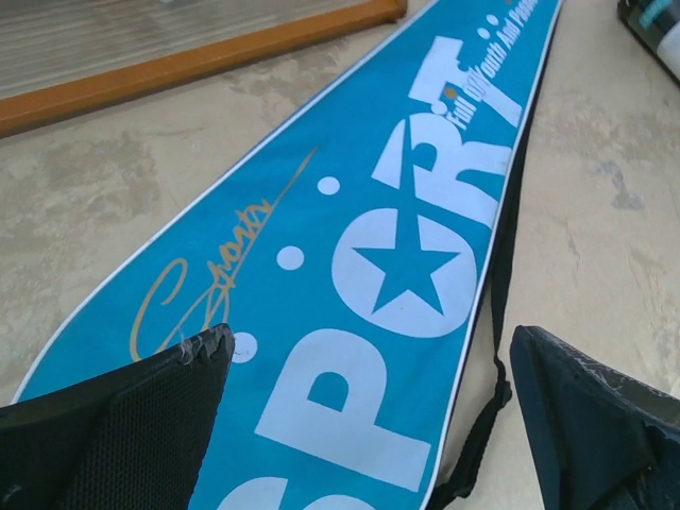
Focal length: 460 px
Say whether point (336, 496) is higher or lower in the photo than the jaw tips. lower
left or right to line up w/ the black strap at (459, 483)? right
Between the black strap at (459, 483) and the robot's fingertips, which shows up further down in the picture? the black strap at (459, 483)
